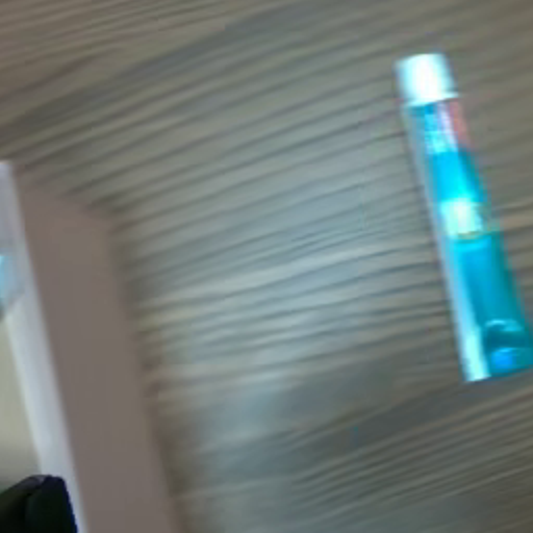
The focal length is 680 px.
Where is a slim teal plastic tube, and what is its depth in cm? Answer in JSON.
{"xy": [463, 221], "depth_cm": 29.6}
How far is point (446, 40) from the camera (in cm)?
32.2
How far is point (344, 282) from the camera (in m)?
0.311
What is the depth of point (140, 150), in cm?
31.4
